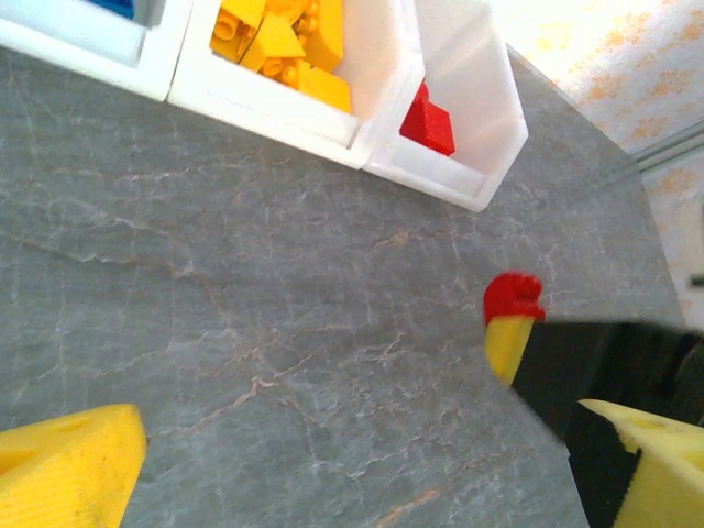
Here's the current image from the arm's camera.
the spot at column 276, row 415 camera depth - 9 inches.
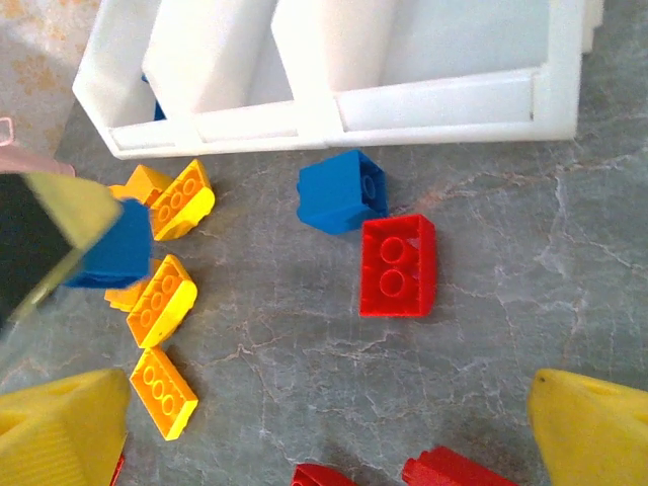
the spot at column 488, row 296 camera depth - 7 inches.
